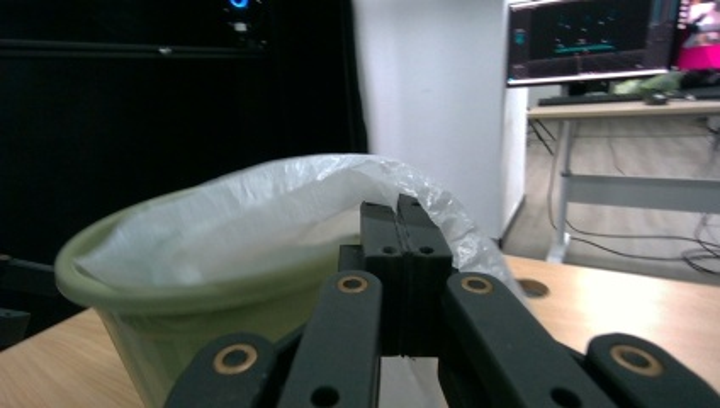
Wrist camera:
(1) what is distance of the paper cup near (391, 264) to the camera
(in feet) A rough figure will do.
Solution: This image doesn't seem to have a paper cup in it.
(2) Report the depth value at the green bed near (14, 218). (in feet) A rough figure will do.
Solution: I can't see the green bed here.
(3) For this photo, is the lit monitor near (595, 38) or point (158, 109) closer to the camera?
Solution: point (158, 109)
